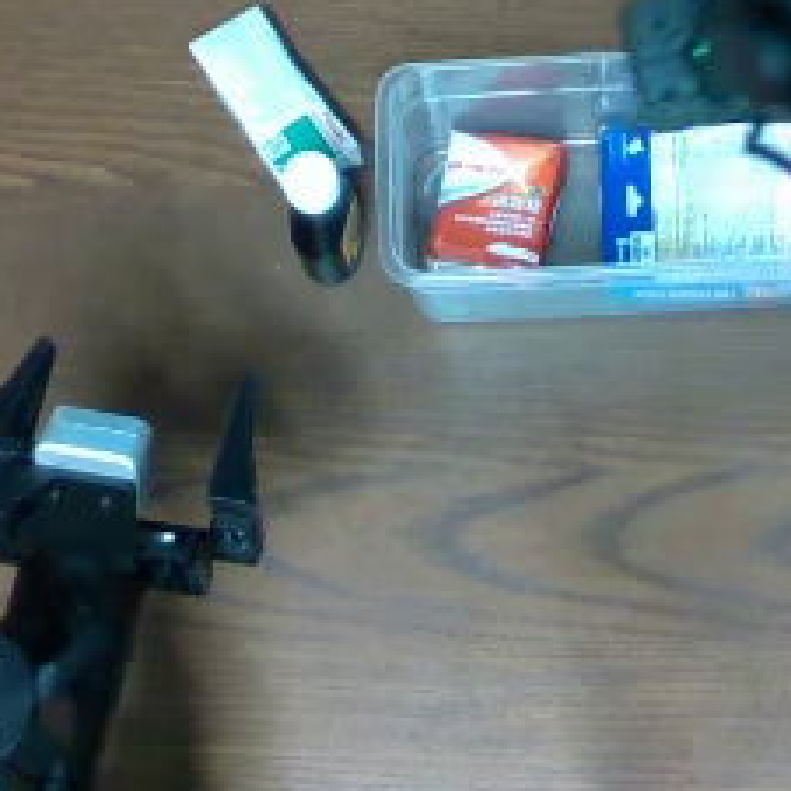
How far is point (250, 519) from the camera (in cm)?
70.9
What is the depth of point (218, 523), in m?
0.717
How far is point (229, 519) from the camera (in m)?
0.714
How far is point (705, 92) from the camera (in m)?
0.719
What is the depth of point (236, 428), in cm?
72.9
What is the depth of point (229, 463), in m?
0.714
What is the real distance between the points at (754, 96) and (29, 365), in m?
0.366
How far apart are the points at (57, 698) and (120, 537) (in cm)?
8.9
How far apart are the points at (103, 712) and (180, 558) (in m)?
0.071
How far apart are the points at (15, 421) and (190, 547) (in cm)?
12.2
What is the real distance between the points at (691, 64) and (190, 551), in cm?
30.6
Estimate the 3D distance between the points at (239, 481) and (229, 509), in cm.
1.4
